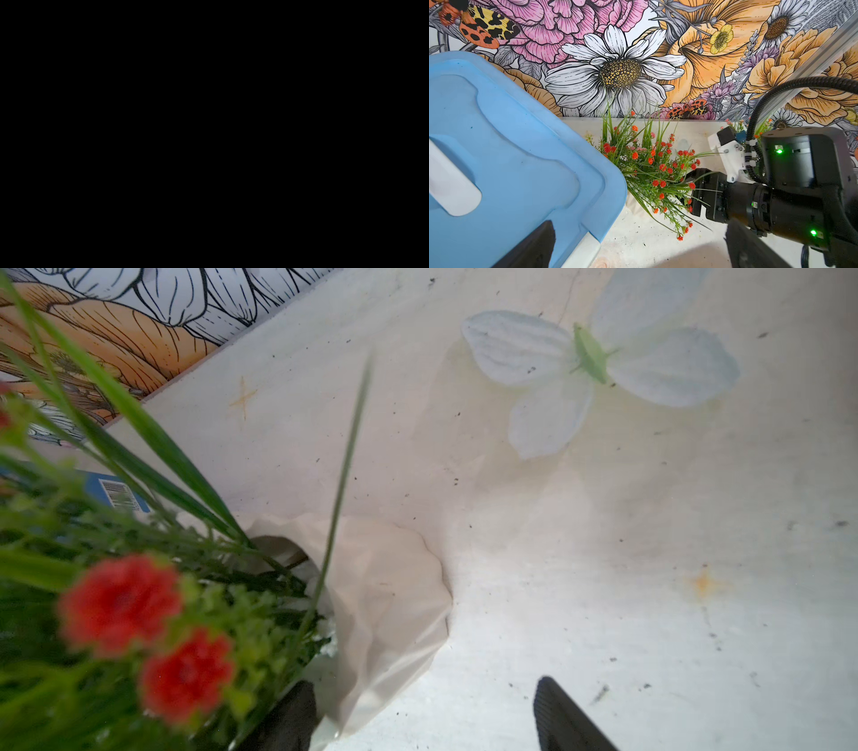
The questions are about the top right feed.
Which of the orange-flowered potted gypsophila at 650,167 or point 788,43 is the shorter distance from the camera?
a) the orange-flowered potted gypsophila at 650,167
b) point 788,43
a)
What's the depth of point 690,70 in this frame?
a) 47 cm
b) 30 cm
a)
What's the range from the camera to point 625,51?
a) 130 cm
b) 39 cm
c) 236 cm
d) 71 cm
b)
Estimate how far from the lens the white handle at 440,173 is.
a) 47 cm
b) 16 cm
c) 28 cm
b)
